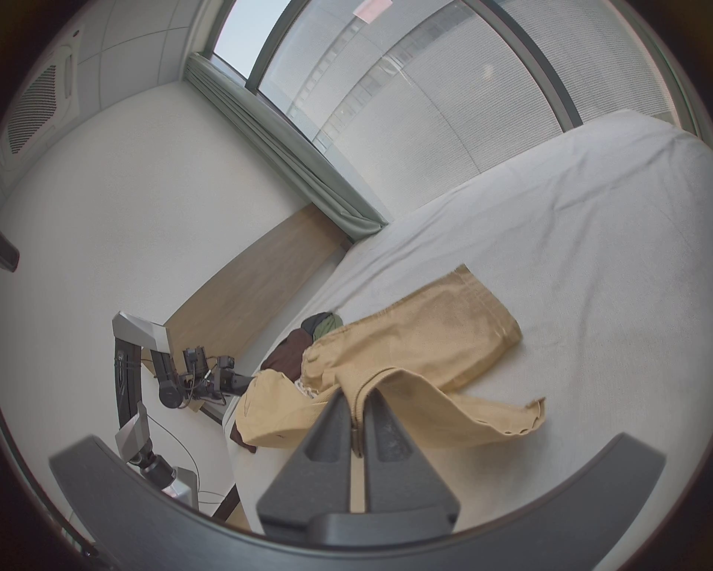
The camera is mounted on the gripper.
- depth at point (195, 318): 0.780 meters
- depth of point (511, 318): 0.213 meters
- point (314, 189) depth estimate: 1.247 meters
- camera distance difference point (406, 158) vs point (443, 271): 0.606 meters
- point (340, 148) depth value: 1.174 meters
